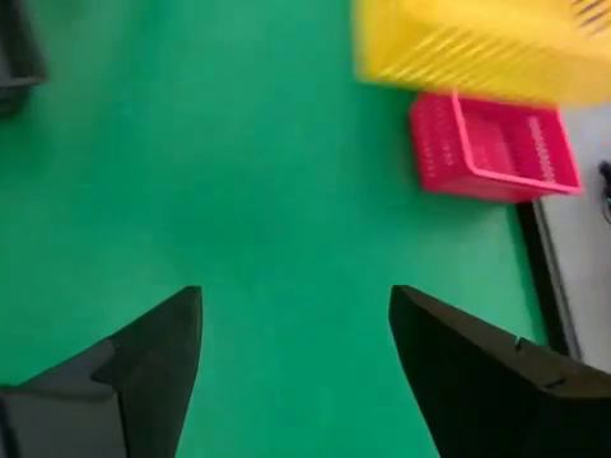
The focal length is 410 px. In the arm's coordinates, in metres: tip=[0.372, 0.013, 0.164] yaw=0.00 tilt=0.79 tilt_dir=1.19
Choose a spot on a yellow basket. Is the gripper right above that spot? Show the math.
Yellow basket: pixel (544, 51)
Spot straight below the gripper: (180, 348)
Error right in the image ≈ 0.081 m
Error up in the image ≈ 0.085 m
Image right, in the arm's axes = (cos(yaw), sin(yaw)) = (cos(0.00), sin(0.00)) = (1.000, 0.000)
Image up, in the arm's axes = (-sin(yaw), cos(yaw)) = (0.000, 1.000)
Move = error right × image right + error up × image up = 0.081 × (1.000, 0.000) + 0.085 × (0.000, 1.000) = (0.081, 0.085) m
Target = tip + move = (0.372, 0.013) + (0.081, 0.085) = (0.453, 0.098) m
Distance to move = √(0.081² + 0.085²) = 0.117 m
Lined up (within 0.02 m)? 0.117 ≥ 0.02, so no
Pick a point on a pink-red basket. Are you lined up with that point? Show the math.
Pink-red basket: pixel (493, 150)
Spot straight below the gripper: (180, 348)
Error right in the image ≈ 0.313 m
Error up in the image ≈ 0.208 m
Image right, in the arm's axes = (cos(yaw), sin(yaw)) = (cos(0.00), sin(0.00)) = (1.000, 0.000)
Image up, in the arm's axes = (-sin(yaw), cos(yaw)) = (0.000, 1.000)
Move = error right × image right + error up × image up = 0.313 × (1.000, 0.000) + 0.208 × (0.000, 1.000) = (0.313, 0.208) m
Target = tip + move = (0.372, 0.013) + (0.313, 0.208) = (0.685, 0.221) m
Distance to move = √(0.313² + 0.208²) = 0.376 m
Lined up (within 0.02 m)? 0.376 ≥ 0.02, so no
